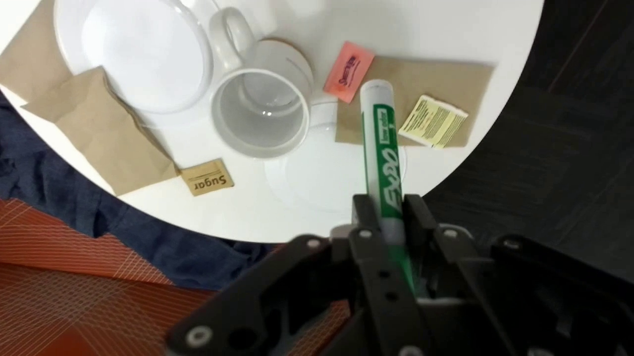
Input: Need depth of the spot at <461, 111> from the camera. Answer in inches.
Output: 16.9 inches
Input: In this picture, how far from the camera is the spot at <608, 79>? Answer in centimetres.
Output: 116.0 centimetres
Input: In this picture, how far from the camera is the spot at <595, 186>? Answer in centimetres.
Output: 140.3 centimetres
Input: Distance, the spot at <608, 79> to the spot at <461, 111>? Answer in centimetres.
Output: 107.5 centimetres
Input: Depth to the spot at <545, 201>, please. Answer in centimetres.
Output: 144.9 centimetres
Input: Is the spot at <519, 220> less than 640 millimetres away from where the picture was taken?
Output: No
